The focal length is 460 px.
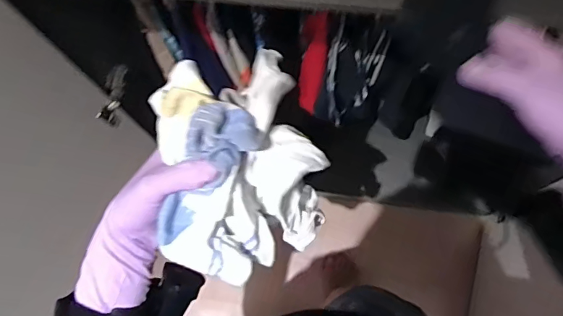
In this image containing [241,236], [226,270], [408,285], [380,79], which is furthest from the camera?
[408,285]

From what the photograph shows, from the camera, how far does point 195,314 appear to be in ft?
4.52

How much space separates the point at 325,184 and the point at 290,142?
3.527 ft

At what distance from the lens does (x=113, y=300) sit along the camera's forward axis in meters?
0.39

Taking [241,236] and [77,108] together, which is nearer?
[241,236]

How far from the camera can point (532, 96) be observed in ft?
1.11

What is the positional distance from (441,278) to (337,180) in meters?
0.41

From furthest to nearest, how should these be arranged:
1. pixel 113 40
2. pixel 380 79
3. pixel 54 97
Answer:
1. pixel 380 79
2. pixel 113 40
3. pixel 54 97

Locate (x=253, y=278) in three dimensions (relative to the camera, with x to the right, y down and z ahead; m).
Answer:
(-0.082, 0.363, 1.446)

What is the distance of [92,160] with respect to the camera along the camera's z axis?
2.800ft

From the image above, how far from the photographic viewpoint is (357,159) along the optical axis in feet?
4.63

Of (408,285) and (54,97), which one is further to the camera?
(408,285)

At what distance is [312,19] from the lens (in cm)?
74.0

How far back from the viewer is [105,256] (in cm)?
37.9

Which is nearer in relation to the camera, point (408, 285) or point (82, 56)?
point (82, 56)

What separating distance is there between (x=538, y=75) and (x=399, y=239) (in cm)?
97.8

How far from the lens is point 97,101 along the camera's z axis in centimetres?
81.6

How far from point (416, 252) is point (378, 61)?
1.884 feet

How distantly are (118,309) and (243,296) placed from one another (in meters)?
1.07

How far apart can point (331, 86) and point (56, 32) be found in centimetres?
44.9

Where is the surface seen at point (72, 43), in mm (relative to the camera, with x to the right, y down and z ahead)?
(-321, -177, 715)

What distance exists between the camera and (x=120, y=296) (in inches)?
15.53

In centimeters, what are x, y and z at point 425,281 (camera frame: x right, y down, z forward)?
(37.2, 31.5, 120.3)
